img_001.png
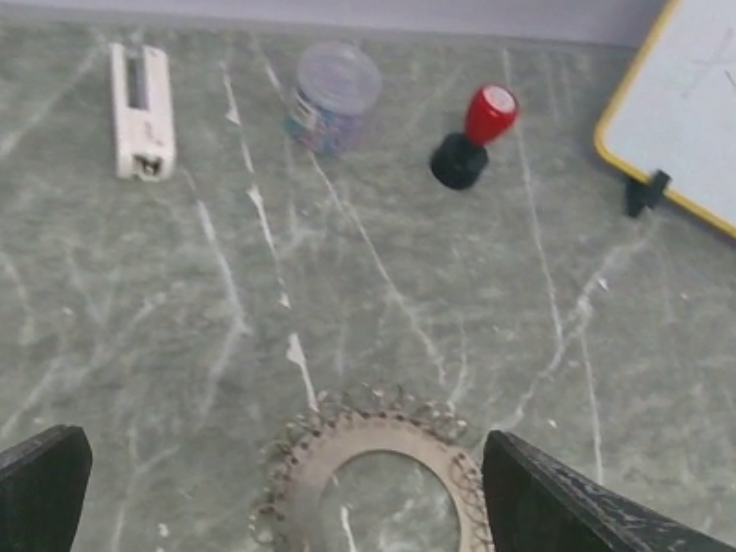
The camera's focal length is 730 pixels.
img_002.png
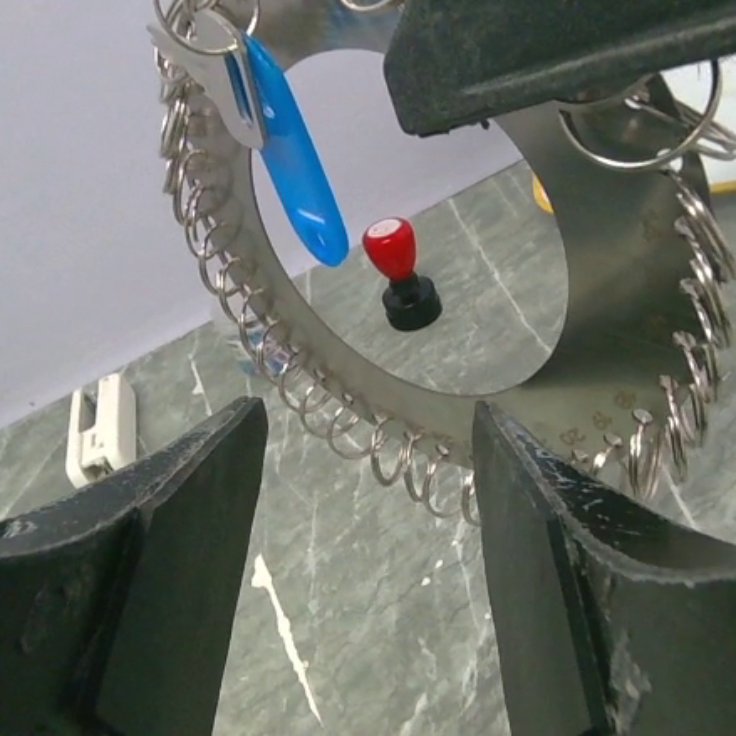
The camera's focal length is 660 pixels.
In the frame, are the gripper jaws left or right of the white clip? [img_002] right
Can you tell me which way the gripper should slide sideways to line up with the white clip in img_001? left
